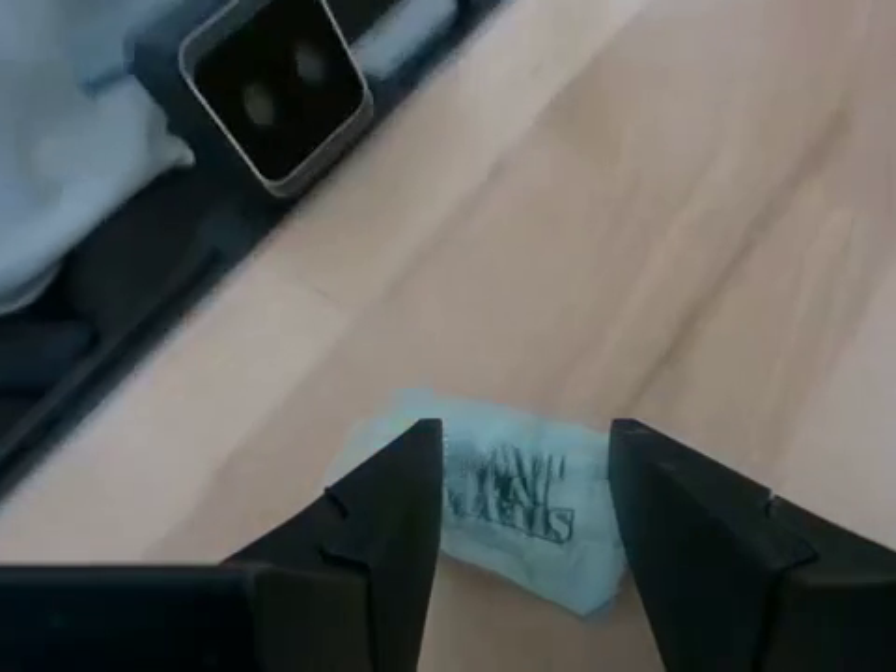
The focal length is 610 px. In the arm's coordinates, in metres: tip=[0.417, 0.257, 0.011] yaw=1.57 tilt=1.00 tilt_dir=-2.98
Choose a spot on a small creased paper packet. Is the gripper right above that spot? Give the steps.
Small creased paper packet: pixel (527, 495)
Spot straight below the gripper: (535, 470)
Error right in the image ≈ -0.002 m
Error up in the image ≈ -0.005 m
Image right, in the arm's axes = (cos(yaw), sin(yaw)) = (cos(1.57), sin(1.57)) = (0.001, 1.000)
Image up, in the arm's axes = (-sin(yaw), cos(yaw)) = (-1.000, 0.001)
Move = error right * image right + error up * image up = -0.002 * (0.001, 1.000) + (-0.005) * (-1.000, 0.001) = (0.005, -0.002) m
Target = tip + move = (0.417, 0.257) + (0.005, -0.002) = (0.422, 0.255) m
Length of the move = sqrt(0.005^2 + (-0.002)^2) = 0.005 m
Lined up (within 0.02 m)? 0.005 < 0.02, so yes
